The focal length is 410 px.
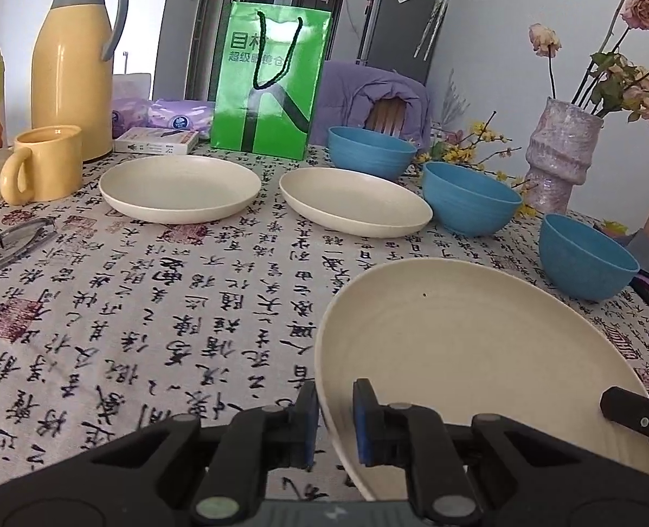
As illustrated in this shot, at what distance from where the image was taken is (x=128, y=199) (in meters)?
0.446

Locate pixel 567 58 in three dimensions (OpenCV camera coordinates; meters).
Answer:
(0.890, -0.784, 1.170)

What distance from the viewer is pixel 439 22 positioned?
2.708m

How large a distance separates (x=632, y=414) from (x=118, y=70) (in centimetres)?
319.1

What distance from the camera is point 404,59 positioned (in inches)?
114.44

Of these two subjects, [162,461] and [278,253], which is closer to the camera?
[162,461]

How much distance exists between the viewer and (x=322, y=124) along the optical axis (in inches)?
50.38

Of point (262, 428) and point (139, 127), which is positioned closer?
point (262, 428)

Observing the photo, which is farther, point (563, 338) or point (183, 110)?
point (183, 110)

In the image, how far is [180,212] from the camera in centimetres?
37.8

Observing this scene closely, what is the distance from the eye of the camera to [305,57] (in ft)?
2.033

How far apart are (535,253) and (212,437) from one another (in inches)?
22.55

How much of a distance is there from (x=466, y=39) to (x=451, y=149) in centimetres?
206.2

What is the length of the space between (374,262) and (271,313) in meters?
0.147

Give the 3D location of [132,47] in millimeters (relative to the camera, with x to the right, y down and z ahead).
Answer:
(-1376, -1564, 2363)

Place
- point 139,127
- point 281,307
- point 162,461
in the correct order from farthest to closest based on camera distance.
point 139,127
point 281,307
point 162,461

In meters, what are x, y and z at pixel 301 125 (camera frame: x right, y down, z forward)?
(-0.041, -0.240, 0.675)

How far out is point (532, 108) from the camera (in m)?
1.434

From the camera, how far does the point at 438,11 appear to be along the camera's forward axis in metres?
2.664

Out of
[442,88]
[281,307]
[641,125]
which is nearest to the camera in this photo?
[281,307]

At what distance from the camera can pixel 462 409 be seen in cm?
18.3

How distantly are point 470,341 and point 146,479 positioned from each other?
0.196 meters

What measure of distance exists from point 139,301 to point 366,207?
1.137 feet
